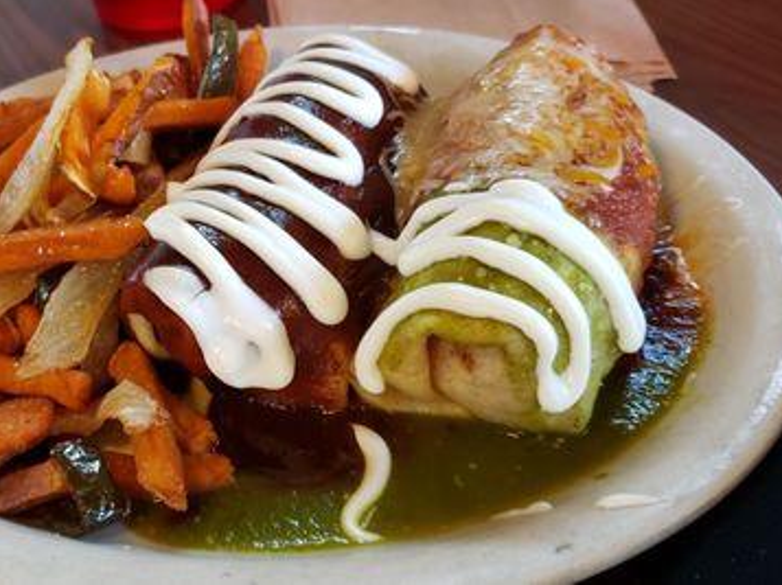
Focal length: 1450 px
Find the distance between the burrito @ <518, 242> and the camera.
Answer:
38.6 cm
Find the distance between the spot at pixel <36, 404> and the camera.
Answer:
42.5 cm
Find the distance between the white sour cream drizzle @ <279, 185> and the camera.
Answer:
43.0 cm
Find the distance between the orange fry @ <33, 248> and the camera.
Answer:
44.3 cm
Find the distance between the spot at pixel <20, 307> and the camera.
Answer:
45.4 cm
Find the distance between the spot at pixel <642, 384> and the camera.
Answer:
40.4 cm
